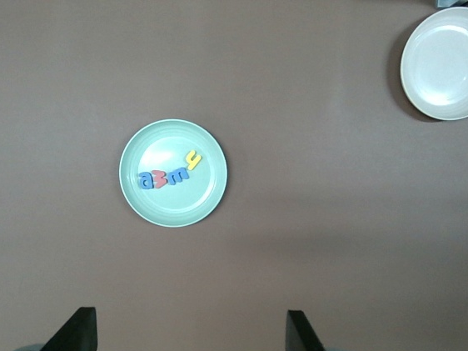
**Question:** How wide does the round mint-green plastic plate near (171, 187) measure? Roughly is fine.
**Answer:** 20 cm

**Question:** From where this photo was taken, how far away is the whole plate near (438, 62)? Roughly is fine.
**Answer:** 61 cm

